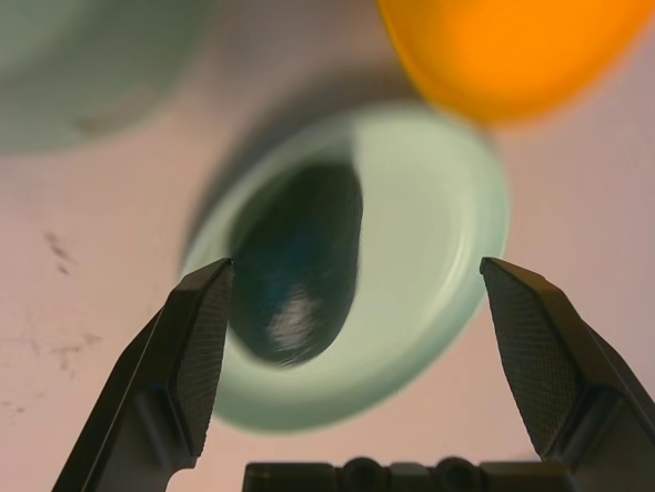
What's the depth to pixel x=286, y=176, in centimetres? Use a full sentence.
Pixel x=286, y=176 sits 19.5 centimetres from the camera.
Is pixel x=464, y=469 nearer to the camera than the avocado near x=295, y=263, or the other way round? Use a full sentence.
Between the avocado near x=295, y=263 and pixel x=464, y=469, the lens is nearest to pixel x=464, y=469.
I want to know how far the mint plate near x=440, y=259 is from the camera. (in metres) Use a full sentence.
Measured from the camera, the mint plate near x=440, y=259 is 0.275 metres away.
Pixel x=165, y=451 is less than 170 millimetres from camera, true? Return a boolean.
True
